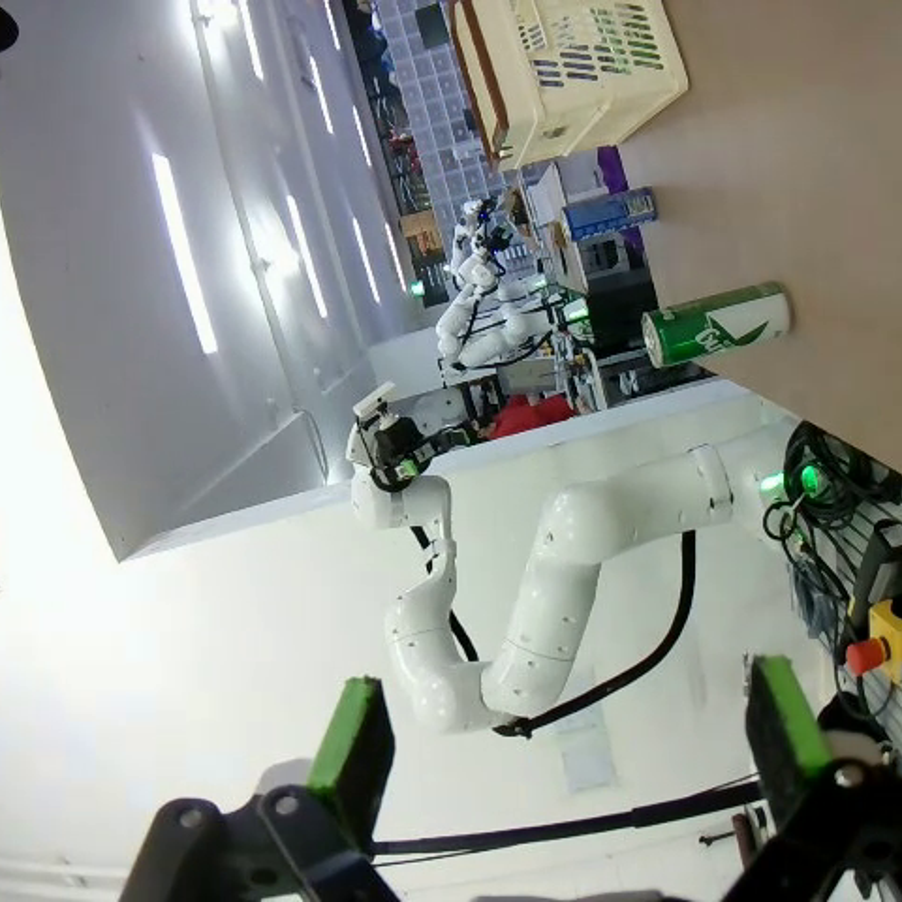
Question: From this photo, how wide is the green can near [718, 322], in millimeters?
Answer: ~49mm

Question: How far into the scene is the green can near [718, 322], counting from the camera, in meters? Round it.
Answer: ~0.57m

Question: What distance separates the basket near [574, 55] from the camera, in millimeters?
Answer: ~597mm

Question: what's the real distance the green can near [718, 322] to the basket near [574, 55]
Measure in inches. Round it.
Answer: ~12in

